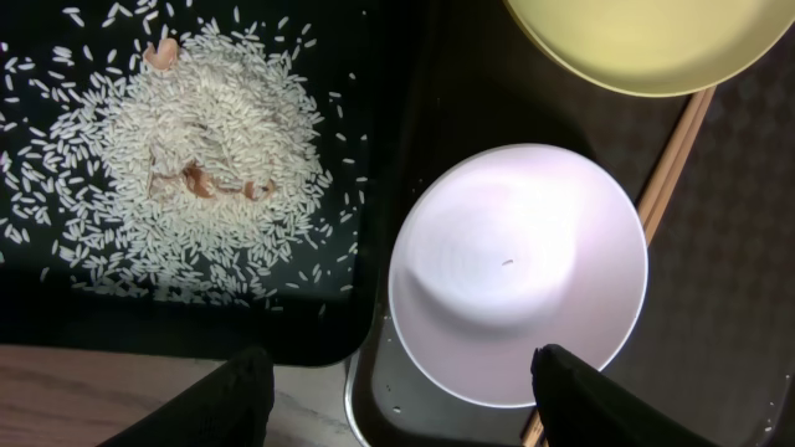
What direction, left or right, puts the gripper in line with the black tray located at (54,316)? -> Left.
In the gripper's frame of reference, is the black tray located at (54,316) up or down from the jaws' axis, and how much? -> 4.7 cm down.
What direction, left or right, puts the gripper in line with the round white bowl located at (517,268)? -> Right.
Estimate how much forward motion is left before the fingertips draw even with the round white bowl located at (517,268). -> About 11.9 cm.
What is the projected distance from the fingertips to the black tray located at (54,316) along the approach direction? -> About 7.5 cm.
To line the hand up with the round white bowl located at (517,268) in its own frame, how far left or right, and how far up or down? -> 6.5 cm right, 4.8 cm down.
